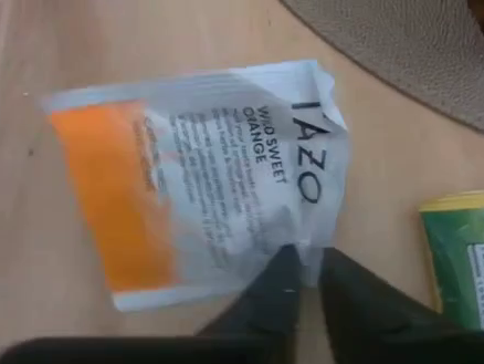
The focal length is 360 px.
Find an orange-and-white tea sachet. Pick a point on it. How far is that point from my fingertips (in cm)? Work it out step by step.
Where the fingertips would meet: at (313, 262), depth ≈ 10.9 cm
Orange-and-white tea sachet: at (193, 176), depth ≈ 9.6 cm
Ahead = object depth - fingertip depth = 9.6 - 10.9 = -1.3 cm
Right of the fingertips ≈ -3.3 cm
Down from the fingertips ≈ -2.5 cm
Straight-line distance = √(ahead² + right² + down²) = √((-1.3)² + (-3.3)² + (-2.5)²) = 4.3 cm
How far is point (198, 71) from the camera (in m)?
0.101
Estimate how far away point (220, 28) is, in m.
0.103
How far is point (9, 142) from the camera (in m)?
0.098
